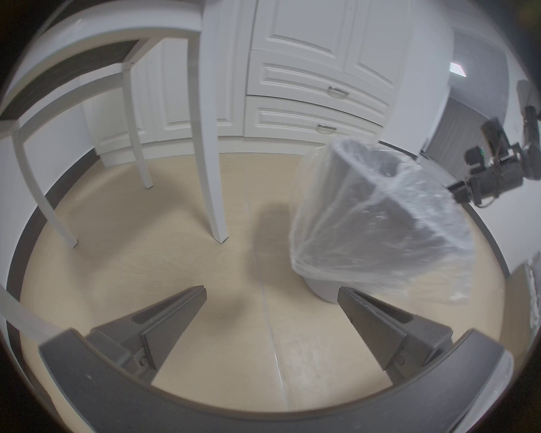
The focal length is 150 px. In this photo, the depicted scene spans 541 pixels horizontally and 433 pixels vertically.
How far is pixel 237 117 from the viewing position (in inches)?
21.14

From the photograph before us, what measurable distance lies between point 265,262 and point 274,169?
1.364ft

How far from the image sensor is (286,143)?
0.678 meters

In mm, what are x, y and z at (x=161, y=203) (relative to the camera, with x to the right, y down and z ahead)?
(-333, -43, 384)

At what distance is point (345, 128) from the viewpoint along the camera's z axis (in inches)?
25.13

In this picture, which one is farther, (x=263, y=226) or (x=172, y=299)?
(x=263, y=226)

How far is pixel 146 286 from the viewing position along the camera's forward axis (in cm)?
22.2

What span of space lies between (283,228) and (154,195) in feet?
1.414

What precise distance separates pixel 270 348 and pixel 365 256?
215 millimetres

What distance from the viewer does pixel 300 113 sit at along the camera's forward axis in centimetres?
56.5

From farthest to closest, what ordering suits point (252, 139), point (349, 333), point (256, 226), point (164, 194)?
point (252, 139), point (164, 194), point (256, 226), point (349, 333)

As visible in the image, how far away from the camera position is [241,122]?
0.559 m

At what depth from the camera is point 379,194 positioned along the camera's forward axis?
3.63 inches

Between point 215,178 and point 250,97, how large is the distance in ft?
1.652

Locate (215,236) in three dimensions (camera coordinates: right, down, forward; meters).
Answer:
(-0.122, 0.044, 0.314)

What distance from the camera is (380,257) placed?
10.6cm

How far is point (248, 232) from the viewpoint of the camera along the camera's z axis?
35.2 cm

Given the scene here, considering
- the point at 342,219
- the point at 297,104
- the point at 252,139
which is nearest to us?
the point at 342,219

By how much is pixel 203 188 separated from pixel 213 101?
12.8 cm

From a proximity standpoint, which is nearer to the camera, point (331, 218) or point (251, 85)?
point (331, 218)

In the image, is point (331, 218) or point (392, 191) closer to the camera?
point (392, 191)

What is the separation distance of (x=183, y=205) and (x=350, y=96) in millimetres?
836

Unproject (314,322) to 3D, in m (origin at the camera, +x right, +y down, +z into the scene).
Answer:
(0.083, 0.194, 0.227)
